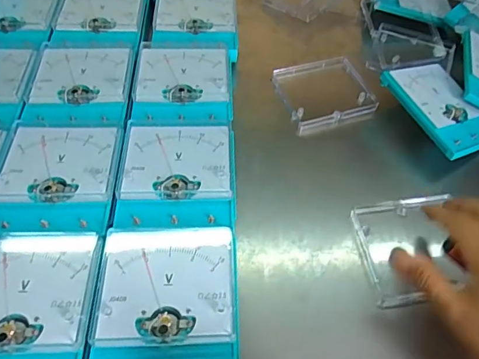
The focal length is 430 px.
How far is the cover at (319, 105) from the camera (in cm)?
49.2
